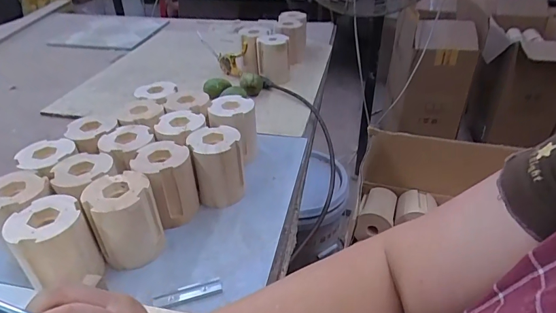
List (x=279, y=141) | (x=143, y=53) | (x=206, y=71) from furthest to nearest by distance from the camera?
(x=143, y=53) > (x=206, y=71) > (x=279, y=141)

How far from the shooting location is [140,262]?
48.8cm

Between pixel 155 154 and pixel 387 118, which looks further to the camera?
pixel 387 118

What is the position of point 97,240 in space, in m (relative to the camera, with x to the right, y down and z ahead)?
(-0.218, 0.102, 0.463)

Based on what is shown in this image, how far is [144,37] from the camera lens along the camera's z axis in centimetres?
125.7

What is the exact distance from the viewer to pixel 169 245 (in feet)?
1.709

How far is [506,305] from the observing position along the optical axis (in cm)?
20.6

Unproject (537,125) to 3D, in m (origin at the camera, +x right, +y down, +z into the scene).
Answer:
(1.067, -0.127, 1.575)

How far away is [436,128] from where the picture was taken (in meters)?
1.593

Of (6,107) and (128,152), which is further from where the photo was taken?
(6,107)

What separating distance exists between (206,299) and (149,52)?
3.045ft

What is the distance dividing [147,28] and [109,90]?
19.76 inches

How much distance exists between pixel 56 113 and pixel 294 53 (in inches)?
23.18

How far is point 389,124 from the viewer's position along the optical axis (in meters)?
1.554

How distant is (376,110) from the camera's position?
214.9 centimetres

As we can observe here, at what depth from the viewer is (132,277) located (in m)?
0.473

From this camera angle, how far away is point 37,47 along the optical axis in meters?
1.206

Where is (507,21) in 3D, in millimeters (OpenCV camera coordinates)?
(1054, -620, 1759)

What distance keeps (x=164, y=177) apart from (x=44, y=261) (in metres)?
0.160

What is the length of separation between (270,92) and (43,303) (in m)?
0.710

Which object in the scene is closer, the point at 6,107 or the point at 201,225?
the point at 201,225

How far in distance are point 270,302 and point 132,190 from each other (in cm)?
24.7

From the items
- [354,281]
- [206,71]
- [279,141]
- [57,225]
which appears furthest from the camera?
[206,71]
